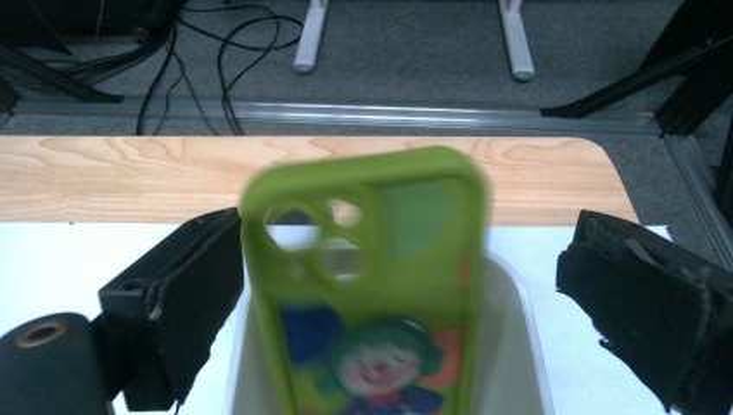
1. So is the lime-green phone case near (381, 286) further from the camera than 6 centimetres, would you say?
Yes
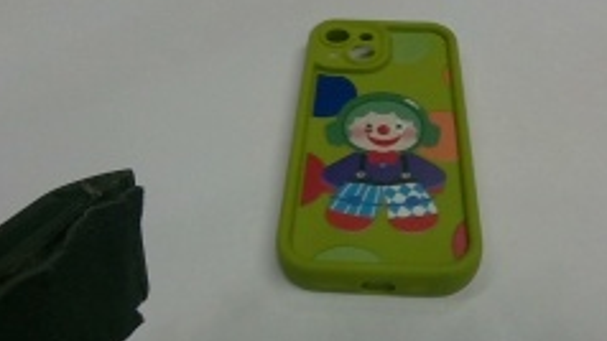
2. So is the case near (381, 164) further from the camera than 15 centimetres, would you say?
Yes
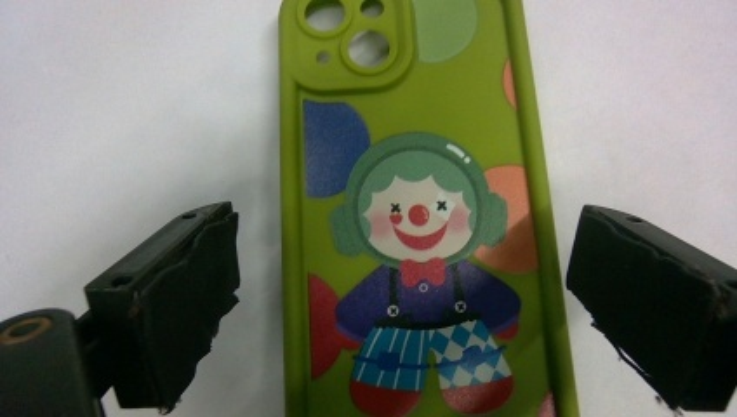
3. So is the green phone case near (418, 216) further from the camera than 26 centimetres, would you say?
No
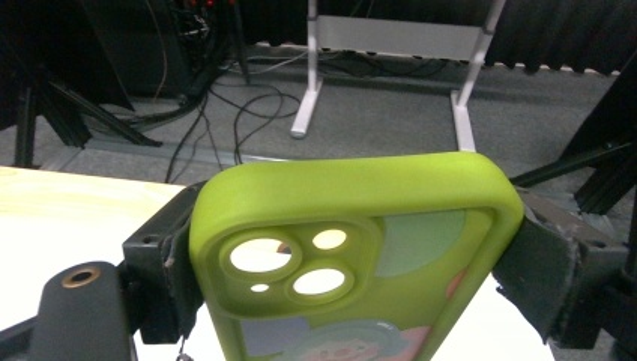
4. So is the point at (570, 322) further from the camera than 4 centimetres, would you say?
Yes
